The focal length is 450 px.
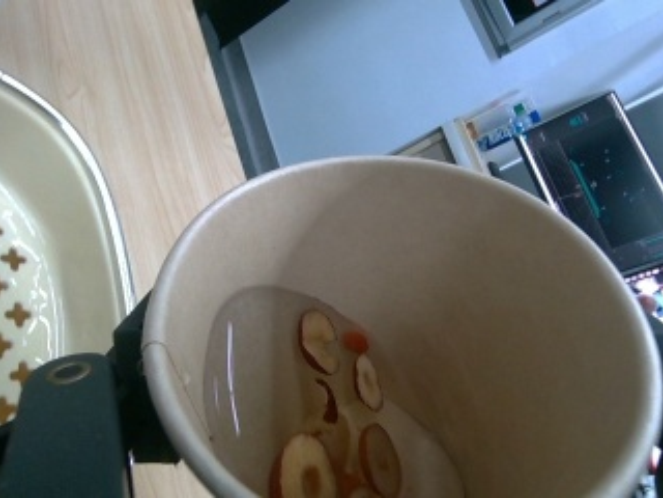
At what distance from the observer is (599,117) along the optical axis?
1602 millimetres

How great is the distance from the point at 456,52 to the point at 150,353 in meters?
1.537

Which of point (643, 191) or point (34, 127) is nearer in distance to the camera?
point (34, 127)

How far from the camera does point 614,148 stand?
5.182 ft

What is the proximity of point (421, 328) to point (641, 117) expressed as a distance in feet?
7.005

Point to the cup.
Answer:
(473,258)

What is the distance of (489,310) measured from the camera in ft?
0.333

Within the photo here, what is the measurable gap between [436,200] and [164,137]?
0.348m

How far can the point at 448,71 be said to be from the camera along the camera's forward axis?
1.418 metres

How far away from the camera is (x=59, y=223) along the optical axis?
0.151 m

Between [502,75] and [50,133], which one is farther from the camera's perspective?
[502,75]

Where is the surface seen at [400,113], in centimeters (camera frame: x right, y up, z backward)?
(23.0, 45.1, -149.3)

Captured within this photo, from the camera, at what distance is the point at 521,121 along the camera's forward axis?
1.474 m

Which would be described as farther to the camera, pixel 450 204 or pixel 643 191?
pixel 643 191

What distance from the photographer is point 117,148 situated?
0.341 metres

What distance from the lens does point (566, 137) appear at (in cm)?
164.5

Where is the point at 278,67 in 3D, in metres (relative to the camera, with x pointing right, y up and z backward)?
(-0.202, 0.695, -1.722)

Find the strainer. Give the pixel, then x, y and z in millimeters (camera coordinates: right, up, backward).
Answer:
(19, 196), at (-104, 18, -149)

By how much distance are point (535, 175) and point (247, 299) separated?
1.801 m
